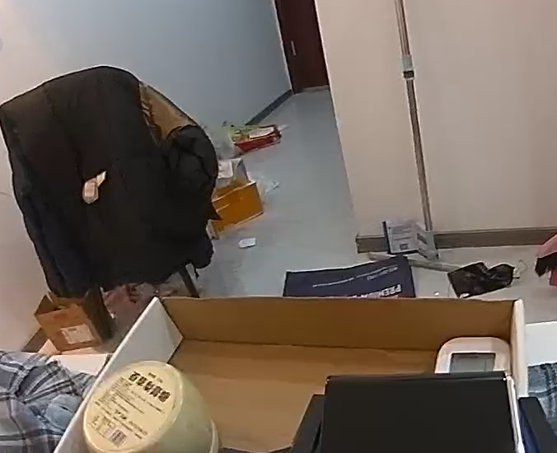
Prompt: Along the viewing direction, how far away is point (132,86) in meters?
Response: 1.37 m

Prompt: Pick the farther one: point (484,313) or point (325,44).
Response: point (325,44)

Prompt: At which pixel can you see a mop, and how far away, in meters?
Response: (409,75), 1.41 m

